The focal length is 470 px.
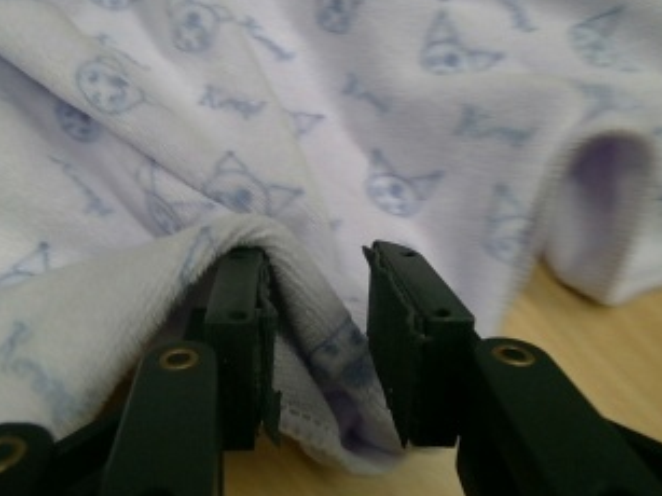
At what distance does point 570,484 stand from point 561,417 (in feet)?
0.035

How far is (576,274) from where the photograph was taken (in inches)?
7.34

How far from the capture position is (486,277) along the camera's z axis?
0.553 ft

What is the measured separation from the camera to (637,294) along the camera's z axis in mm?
204

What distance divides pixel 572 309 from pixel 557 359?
0.075ft

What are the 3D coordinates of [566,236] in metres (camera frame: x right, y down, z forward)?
(0.086, -0.004, 0.183)

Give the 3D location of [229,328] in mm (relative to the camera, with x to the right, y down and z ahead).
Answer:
(-16, 13, 73)

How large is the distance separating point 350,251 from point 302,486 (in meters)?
0.078

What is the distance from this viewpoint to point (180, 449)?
0.174ft

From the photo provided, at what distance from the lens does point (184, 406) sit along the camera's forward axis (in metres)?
0.059

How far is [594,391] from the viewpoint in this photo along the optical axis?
0.186 meters

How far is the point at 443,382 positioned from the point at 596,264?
130 mm

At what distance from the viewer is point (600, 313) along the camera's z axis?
20.0 centimetres

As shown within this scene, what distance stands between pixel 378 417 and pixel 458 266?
6.9 cm

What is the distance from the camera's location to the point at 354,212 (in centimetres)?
17.7

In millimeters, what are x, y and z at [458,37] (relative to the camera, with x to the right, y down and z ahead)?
(50, -84, 193)

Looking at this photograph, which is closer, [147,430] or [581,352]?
[147,430]

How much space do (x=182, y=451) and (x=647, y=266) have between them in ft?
0.658

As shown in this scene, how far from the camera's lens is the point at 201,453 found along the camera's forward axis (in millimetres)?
53
